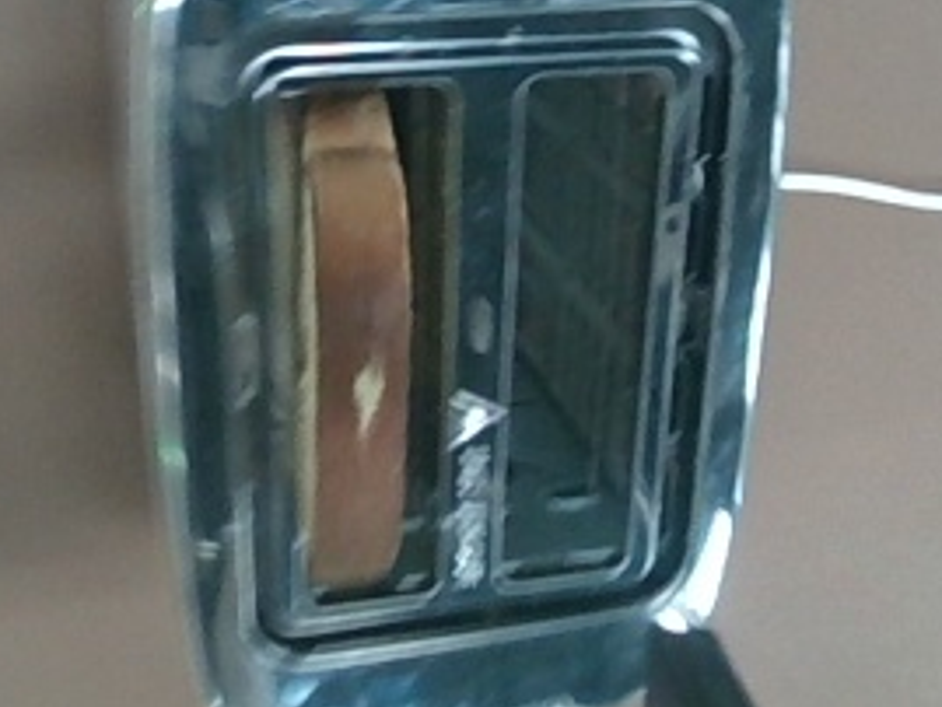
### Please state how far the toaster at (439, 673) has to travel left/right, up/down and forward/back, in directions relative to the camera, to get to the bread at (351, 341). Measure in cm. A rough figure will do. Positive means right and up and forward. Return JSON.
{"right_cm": -2, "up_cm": 10, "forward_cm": -5}

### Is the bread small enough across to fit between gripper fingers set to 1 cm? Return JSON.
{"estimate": false}

